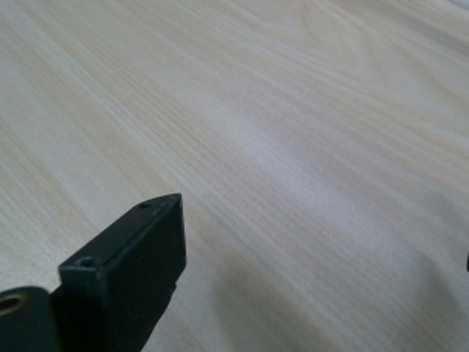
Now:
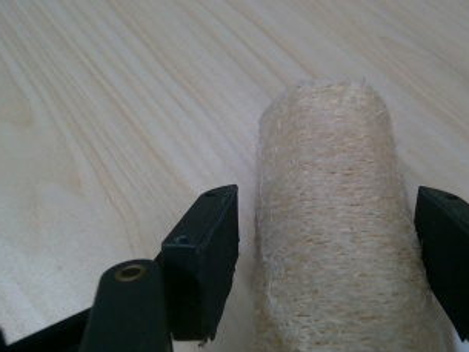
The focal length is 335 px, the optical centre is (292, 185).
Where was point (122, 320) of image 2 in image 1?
on the gripper
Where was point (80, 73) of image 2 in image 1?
out of view
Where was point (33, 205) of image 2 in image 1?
out of view
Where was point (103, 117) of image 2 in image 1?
out of view
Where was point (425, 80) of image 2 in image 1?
out of view
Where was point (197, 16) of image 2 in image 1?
out of view
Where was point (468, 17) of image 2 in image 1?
out of view
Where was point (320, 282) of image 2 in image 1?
out of view
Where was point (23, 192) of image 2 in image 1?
out of view
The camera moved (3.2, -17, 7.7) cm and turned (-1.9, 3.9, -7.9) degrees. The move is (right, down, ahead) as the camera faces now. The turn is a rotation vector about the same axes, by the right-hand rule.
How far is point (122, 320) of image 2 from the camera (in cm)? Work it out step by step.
Same point in image 1: it moves with the camera, so can't triangulate
Depth by eye ≈ 5.3 cm
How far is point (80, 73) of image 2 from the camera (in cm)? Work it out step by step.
Same point in image 1: out of view, so can't triangulate
Depth by eye ≈ 14.9 cm
